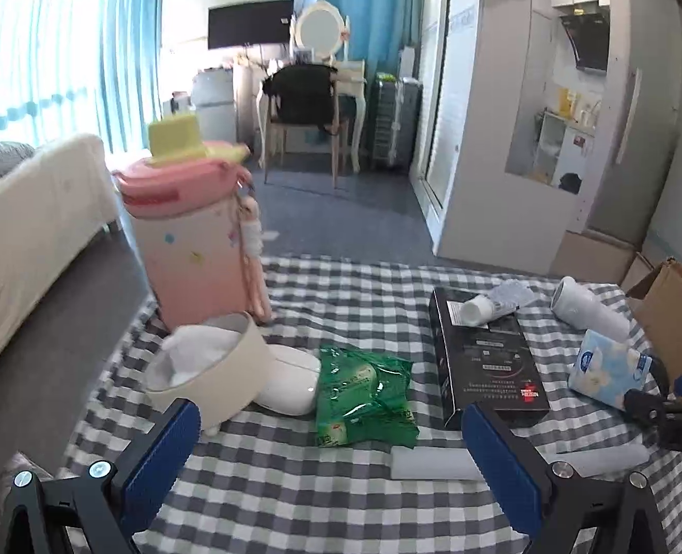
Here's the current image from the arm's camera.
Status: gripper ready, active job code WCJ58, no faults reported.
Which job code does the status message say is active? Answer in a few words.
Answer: WCJ58
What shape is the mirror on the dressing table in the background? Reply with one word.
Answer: Oval
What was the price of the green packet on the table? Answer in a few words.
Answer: Can't tell from the photo
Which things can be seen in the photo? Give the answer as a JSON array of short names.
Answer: ["pink container with yellow top", "green packet", "black box", "checked tablecloth", "blue and white packet", "white tube", "chair", "mirror", "suitcase", "curtains", "cardboard box"]
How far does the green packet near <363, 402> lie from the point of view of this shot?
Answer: around 17.2 cm
